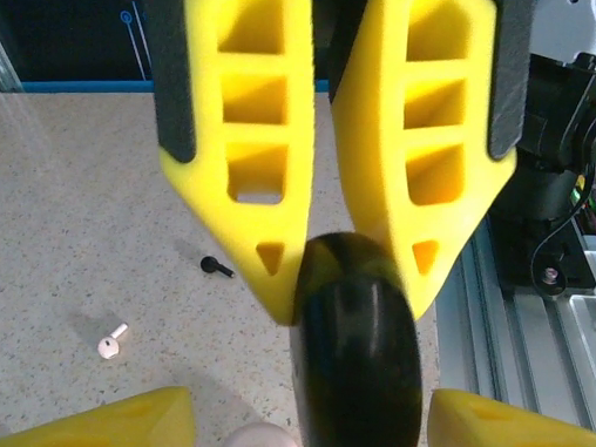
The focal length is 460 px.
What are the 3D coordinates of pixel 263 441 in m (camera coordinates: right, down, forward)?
(-0.020, 0.128, 0.261)

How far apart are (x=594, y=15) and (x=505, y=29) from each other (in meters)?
0.281

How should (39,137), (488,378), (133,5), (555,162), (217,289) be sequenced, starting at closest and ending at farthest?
(488,378) → (555,162) → (217,289) → (39,137) → (133,5)

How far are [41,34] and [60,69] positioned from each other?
0.187 ft

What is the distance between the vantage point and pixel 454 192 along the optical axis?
0.269 ft

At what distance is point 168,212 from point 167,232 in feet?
0.105

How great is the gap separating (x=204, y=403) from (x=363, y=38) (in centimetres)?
28.1

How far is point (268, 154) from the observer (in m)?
0.078

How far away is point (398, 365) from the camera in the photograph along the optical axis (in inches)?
2.63

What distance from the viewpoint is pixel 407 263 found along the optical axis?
81 millimetres

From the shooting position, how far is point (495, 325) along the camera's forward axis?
0.331 metres

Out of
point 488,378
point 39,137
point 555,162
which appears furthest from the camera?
point 39,137

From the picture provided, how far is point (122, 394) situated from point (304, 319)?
291 millimetres

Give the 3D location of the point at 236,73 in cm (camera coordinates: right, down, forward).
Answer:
(-1.0, -2.3, 7.2)

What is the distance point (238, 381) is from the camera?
31.5 centimetres

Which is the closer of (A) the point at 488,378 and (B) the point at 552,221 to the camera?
(A) the point at 488,378

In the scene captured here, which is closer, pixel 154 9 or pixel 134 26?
pixel 154 9

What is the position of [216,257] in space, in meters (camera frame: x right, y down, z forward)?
(-0.073, 0.031, 0.412)

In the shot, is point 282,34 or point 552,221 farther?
point 552,221

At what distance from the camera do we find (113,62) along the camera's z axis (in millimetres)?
747

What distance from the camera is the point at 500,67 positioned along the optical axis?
0.076 metres

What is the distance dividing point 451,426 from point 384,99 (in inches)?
2.15

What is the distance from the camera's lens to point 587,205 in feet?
1.383
